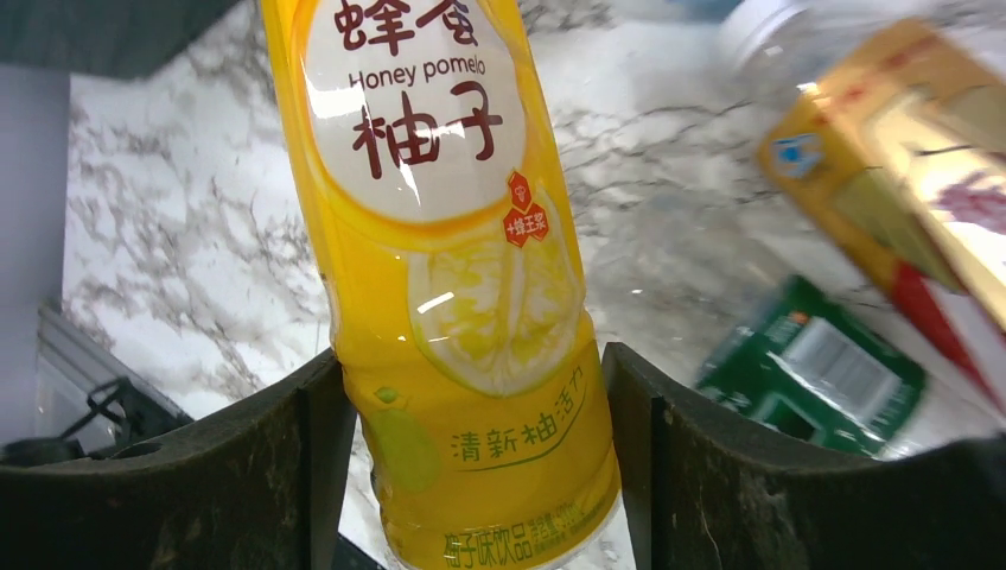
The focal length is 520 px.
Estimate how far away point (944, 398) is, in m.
0.20
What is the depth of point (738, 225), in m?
0.23
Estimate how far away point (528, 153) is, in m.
0.10
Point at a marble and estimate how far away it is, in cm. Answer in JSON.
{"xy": [193, 293], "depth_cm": 44.9}
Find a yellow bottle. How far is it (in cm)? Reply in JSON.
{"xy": [424, 157], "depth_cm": 9.5}
